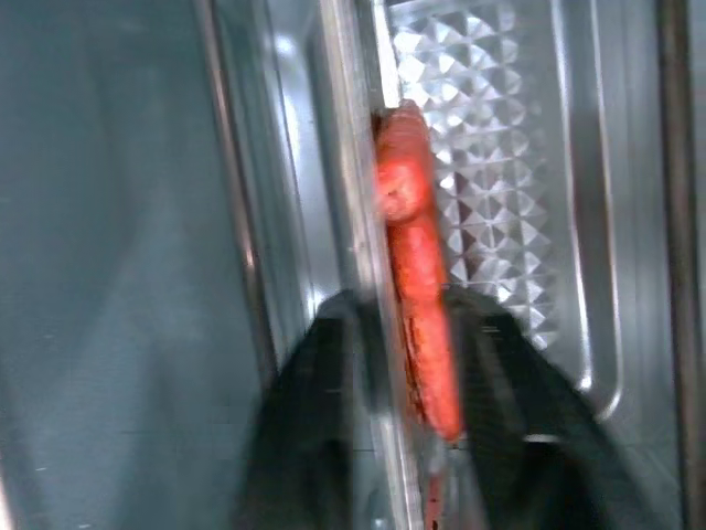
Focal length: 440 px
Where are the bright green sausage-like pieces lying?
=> The sausage-like pieces are red-orange, not green, and they lie along a metal edge.
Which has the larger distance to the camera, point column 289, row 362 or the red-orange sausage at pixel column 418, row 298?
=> The red-orange sausage at pixel column 418, row 298, I'd say.
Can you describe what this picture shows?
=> A gripper reaches toward long, sausage-like pieces lying along the edge of a metal tray with a textured base.
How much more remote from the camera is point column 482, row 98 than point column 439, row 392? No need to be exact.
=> By about 128 mm.
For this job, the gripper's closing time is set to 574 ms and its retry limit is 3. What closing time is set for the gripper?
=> 574 ms
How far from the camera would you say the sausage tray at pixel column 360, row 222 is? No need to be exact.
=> It's roughly 90 mm from the lens.
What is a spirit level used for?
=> It is used to check whether a surface is level or upright.
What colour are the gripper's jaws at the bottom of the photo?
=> The jaws are black.
